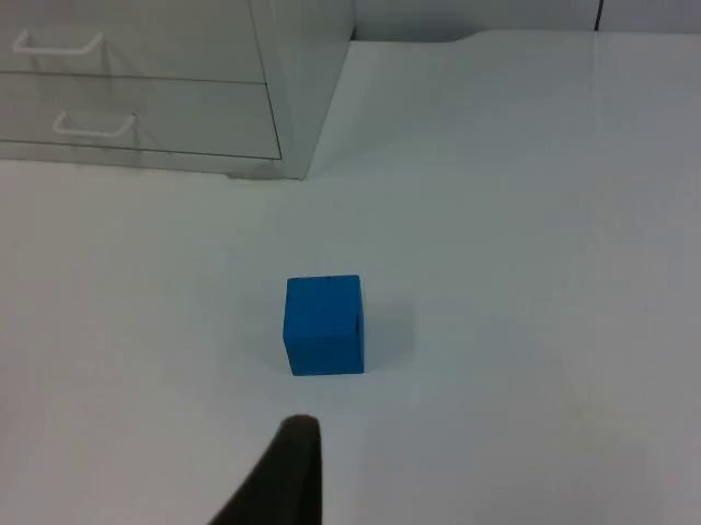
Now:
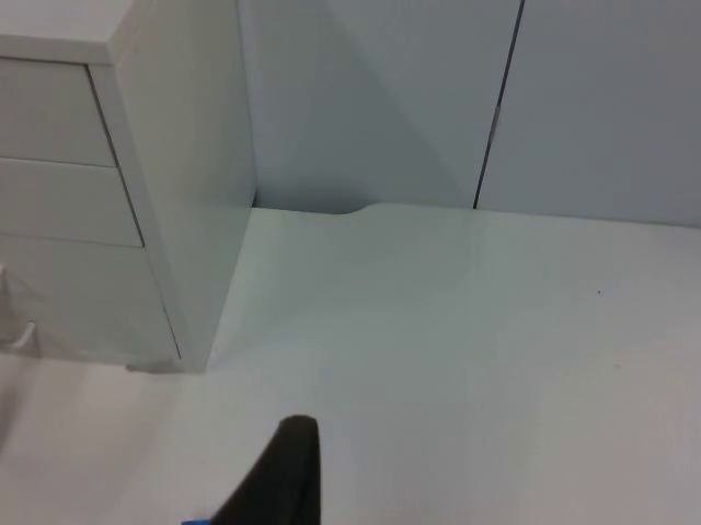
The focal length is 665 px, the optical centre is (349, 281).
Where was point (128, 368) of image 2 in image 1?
[229, 176]
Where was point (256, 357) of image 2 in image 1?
[359, 165]
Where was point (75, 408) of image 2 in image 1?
[177, 209]
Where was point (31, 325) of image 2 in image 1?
[131, 118]
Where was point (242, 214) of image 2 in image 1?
[341, 39]
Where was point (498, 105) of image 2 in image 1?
out of view
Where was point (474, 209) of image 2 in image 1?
[596, 31]
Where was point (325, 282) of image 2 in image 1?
[431, 101]
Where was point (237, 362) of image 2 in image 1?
[339, 170]
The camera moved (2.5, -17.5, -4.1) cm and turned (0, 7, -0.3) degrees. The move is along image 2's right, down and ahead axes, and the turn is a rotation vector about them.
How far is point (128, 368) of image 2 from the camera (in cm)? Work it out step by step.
Match in image 1: (229, 176)
Lens distortion: small
With the camera's turn undone = (229, 176) rotated by (0, -7, 0.3) degrees = (143, 172)
Parallax in y = 172 − 368 = -196 px
Pixels from centre = 172 − 281 = -109 px
Depth = (focal length × move down − pixels from centre × move ahead) ÷ parallax = (665 × (-17.5) − (-109) × (-4.1)) ÷ (-196) = (-11637.5 − 446.9) ÷ (-196) = -12084.4 ÷ (-196) = 61.7 cm
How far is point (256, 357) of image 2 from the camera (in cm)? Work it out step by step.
Match in image 1: (359, 165)
Lens distortion: small
With the camera's turn undone = (359, 165) rotated by (0, -7, 0.3) degrees = (278, 164)
Parallax in y = 164 − 357 = -193 px
Pixels from centre = 164 − 281 = -117 px
Depth = (focal length × move down − pixels from centre × move ahead) ÷ parallax = (665 × (-17.5) − (-117) × (-4.1)) ÷ (-193) = (-11637.5 − 479.7) ÷ (-193) = -12117.2 ÷ (-193) = 62.8 cm
